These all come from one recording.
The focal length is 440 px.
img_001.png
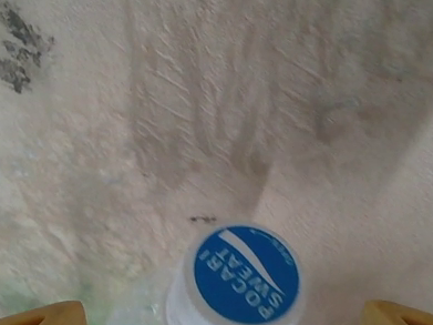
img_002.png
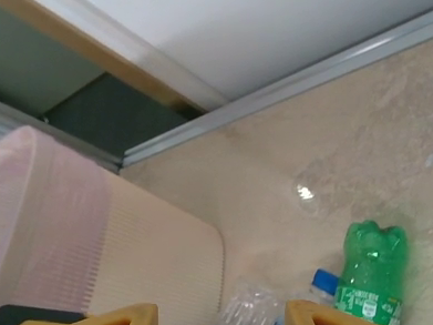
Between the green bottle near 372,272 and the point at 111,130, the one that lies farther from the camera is the point at 111,130.
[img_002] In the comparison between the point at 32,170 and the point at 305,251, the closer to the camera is the point at 32,170.
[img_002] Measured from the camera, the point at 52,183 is 439 mm away.
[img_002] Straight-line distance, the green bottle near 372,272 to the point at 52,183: 322 mm.
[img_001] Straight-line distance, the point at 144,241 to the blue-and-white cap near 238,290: 82 mm.
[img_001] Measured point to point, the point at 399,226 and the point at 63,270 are 163 mm apart.
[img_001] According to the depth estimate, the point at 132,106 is 118 mm from the camera.
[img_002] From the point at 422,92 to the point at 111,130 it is 2559 mm.
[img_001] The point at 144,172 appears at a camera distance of 136 mm.
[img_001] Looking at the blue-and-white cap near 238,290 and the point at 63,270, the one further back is the point at 63,270.
